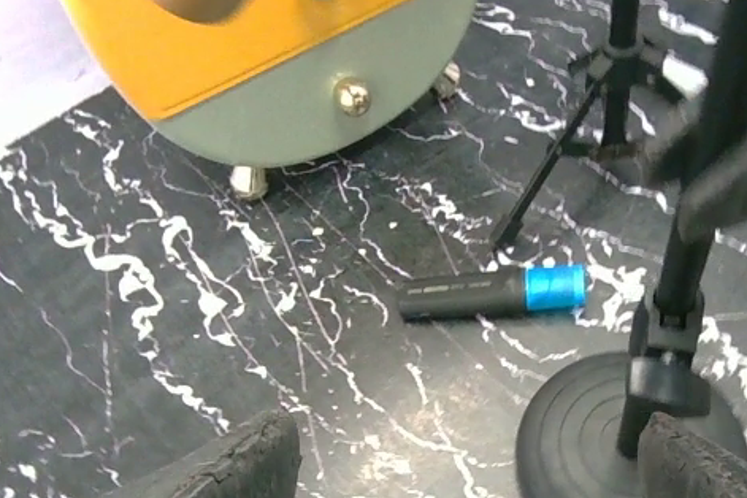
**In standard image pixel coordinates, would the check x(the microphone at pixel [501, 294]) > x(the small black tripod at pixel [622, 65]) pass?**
no

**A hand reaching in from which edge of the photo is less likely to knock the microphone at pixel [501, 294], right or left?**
left

